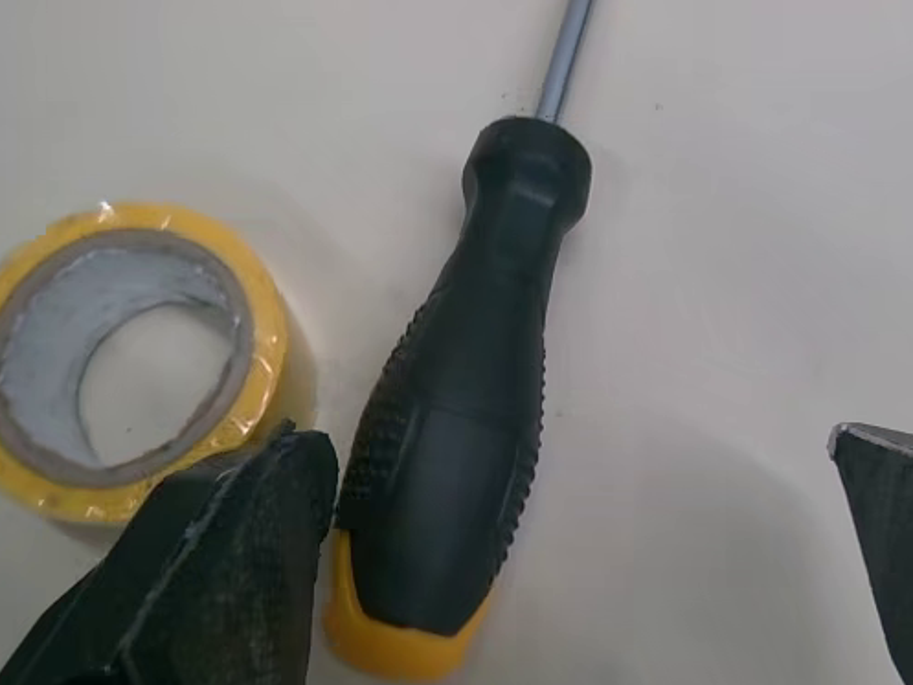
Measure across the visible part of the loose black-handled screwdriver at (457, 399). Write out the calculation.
True span ~ 9.2 cm
Endpoints: (389, 674), (528, 118)
Span in the image = sqrt((528 - 389)**2 + (674 - 118)**2) = 573 px
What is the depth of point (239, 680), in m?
0.065
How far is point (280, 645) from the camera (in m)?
0.076
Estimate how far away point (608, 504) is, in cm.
11.9
